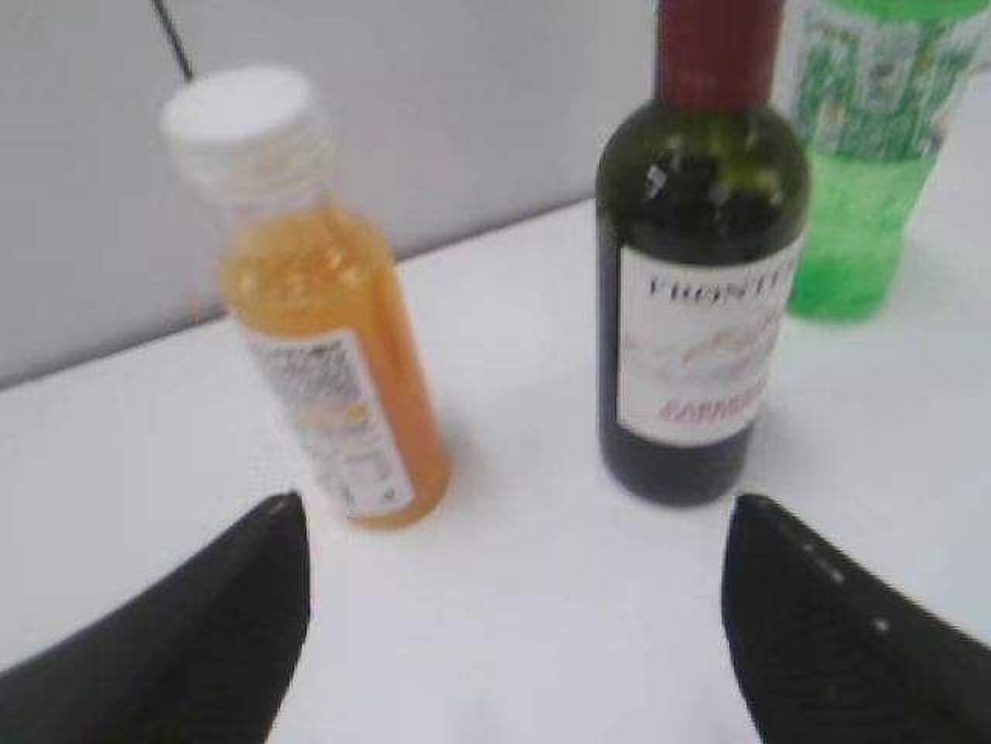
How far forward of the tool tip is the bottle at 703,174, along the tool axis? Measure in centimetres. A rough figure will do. Roughly 10 cm
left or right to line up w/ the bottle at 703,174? Right
